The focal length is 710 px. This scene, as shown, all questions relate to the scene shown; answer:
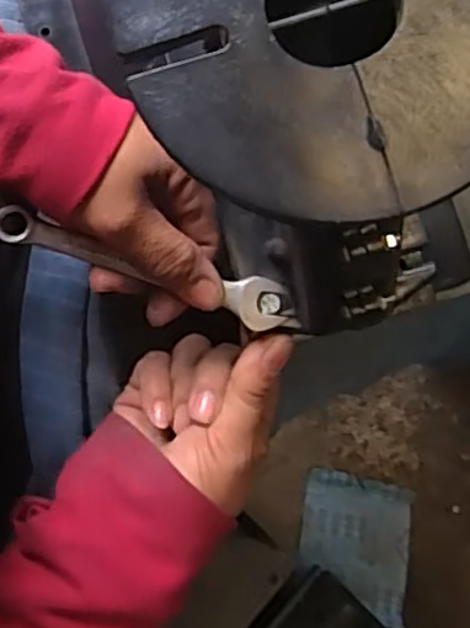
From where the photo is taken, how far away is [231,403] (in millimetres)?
344

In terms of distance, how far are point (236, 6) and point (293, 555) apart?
2.245 feet

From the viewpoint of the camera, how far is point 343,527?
0.856 m

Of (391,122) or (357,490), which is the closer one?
(391,122)

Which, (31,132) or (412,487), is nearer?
(31,132)

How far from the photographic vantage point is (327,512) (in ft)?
2.800

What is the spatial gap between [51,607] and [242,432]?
10.6 cm

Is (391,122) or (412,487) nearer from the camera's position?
(391,122)

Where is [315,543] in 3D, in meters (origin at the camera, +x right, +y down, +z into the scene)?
(0.079, 0.229, 0.851)

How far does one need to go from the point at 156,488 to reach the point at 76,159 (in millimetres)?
150

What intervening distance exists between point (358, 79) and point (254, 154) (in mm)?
34

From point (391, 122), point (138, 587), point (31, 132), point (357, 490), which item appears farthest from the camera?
point (357, 490)

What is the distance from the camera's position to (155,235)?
0.293 metres

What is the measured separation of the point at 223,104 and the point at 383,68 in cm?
4.3

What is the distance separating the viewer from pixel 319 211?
189mm

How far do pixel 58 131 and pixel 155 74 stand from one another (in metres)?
0.096

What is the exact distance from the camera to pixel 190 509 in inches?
13.18

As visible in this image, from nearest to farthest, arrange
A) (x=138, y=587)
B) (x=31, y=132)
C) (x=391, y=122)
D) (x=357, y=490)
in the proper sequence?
1. (x=391, y=122)
2. (x=31, y=132)
3. (x=138, y=587)
4. (x=357, y=490)

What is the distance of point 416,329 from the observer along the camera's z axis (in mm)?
448

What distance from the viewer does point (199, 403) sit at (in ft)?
1.139

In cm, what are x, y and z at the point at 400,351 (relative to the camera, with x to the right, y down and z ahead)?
(9.5, 1.7, 45.2)

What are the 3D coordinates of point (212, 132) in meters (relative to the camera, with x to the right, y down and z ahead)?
(-0.006, -0.049, 0.186)

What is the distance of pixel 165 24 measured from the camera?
7.14 inches
